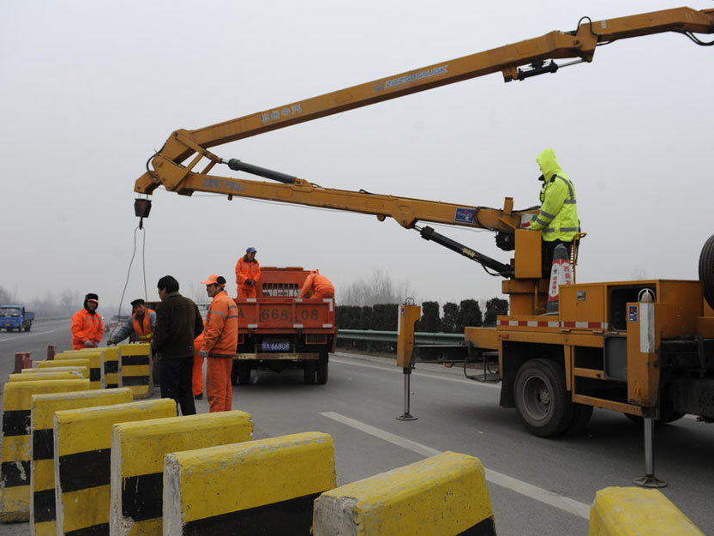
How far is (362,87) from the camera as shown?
31.5ft

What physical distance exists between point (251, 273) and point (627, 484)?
8.24 m

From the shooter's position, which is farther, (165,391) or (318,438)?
(165,391)

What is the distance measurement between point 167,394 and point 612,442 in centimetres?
507

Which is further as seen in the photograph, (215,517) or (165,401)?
(165,401)

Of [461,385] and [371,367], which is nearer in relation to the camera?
[461,385]

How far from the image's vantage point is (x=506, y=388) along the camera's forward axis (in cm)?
692

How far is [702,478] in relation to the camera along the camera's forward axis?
485 centimetres

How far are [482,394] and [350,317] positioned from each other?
41.1ft

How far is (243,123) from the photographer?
35.1ft

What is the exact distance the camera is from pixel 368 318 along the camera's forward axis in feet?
67.1

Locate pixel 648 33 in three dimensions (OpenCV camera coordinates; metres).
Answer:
(3.95, -3.18, 7.55)

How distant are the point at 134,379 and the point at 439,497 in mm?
8971

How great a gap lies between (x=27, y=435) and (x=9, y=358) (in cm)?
1616

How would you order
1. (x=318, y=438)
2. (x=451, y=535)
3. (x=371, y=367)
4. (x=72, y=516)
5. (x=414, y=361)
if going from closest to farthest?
(x=451, y=535) → (x=318, y=438) → (x=72, y=516) → (x=414, y=361) → (x=371, y=367)

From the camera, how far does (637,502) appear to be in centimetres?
159

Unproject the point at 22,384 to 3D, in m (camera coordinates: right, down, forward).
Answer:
(-2.60, 0.91, 4.37)

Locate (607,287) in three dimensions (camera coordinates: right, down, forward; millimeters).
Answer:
(2430, 191, 5409)

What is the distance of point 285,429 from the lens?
22.7 ft

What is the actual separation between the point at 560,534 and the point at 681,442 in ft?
10.8

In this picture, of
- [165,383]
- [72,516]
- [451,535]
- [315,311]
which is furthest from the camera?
[315,311]

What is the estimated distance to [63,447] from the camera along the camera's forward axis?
3160mm

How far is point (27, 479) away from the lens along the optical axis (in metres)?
4.33
